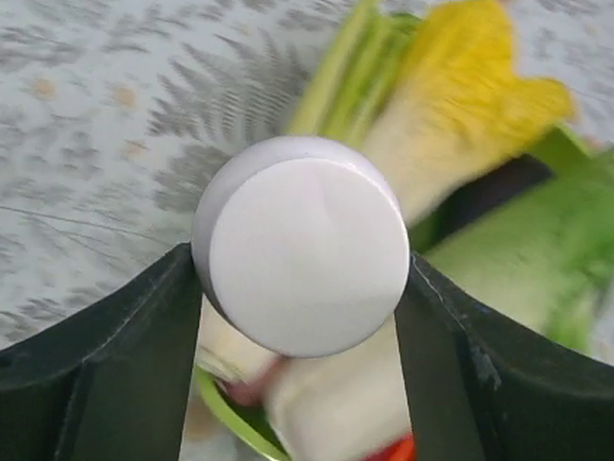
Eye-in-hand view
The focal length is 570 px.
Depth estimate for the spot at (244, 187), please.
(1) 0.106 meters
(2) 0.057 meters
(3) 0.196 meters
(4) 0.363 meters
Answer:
(1) 0.106 meters
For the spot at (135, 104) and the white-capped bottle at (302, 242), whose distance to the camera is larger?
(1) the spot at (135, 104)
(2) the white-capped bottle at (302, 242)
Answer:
(1) the spot at (135, 104)
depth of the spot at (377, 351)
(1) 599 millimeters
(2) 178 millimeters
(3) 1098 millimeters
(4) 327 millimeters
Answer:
(4) 327 millimeters
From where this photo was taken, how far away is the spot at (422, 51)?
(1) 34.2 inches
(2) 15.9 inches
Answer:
(2) 15.9 inches
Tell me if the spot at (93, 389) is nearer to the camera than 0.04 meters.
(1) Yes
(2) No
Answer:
(2) No
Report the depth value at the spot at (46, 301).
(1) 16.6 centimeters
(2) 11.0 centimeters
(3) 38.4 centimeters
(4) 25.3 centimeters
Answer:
(3) 38.4 centimeters
